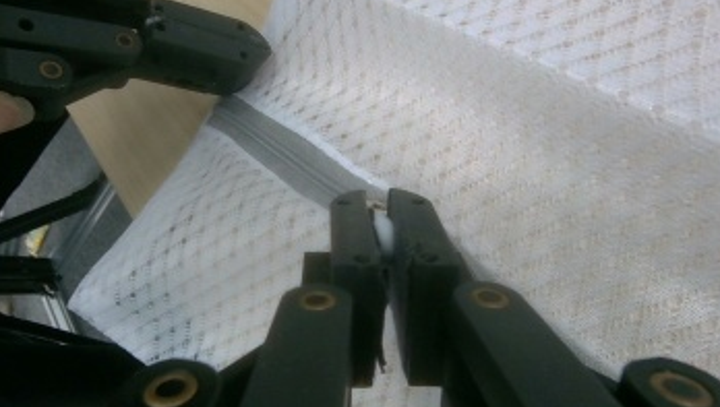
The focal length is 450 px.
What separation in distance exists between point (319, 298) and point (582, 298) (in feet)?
0.245

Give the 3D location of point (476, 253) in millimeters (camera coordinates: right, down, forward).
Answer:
(32, 14, 125)

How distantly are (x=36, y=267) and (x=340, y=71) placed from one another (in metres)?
1.364

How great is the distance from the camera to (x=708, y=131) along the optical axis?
106 mm

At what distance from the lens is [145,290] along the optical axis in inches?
6.23

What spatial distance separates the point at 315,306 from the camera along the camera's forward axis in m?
0.069

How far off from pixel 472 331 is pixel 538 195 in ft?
0.224

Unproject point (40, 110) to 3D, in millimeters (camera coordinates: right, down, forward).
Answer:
(-86, -25, 115)

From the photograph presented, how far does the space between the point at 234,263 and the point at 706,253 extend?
0.131 m

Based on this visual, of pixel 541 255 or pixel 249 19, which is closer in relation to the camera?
pixel 541 255

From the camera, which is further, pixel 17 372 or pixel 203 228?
pixel 17 372

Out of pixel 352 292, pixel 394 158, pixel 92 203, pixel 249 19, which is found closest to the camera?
pixel 352 292

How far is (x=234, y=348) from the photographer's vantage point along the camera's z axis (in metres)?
0.154

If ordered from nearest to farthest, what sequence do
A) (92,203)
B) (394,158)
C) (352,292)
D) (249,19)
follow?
1. (352,292)
2. (394,158)
3. (249,19)
4. (92,203)

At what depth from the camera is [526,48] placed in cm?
12.7

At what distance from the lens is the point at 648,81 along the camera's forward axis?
113 mm

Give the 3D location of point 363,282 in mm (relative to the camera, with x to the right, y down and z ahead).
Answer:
(0, 13, 75)

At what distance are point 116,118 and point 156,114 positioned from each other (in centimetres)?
2.7

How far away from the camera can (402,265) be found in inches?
3.15

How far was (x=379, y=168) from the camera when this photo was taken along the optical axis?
0.135 meters

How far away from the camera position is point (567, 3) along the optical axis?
0.124 m

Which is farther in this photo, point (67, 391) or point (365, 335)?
point (67, 391)

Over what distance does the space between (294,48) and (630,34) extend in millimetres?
102
